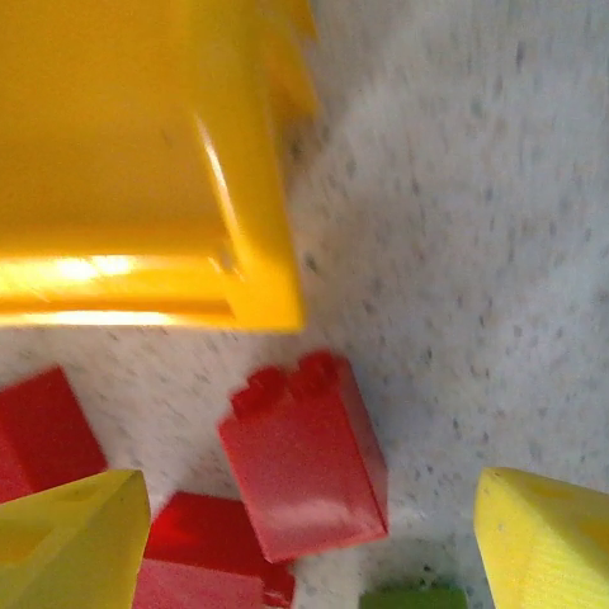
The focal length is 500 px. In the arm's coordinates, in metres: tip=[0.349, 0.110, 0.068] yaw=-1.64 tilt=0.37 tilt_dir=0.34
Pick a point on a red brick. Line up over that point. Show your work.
Red brick: at (307, 457)
Spot straight below the gripper: (325, 442)
Gap right in the picture ≈ -0.004 m
Gap up in the picture ≈ -0.003 m
Picture right, in the arm's axes = (cos(yaw), sin(yaw)) = (cos(-1.64), sin(-1.64)) = (-0.069, -0.998)
Picture up, in the arm's axes = (-sin(yaw), cos(yaw)) = (0.998, -0.069)
Move = gap right × picture right + gap up × picture up = -0.004 × (-0.069, -0.998) + (-0.003) × (0.998, -0.069) = (-0.003, 0.004) m
Goal = tip + move = (0.349, 0.110) + (-0.003, 0.004) = (0.346, 0.114) m
Distance to move = √((-0.003)² + 0.004²) = 0.005 m
Lined up already (within 0.02 m)? 0.005 < 0.02, so yes
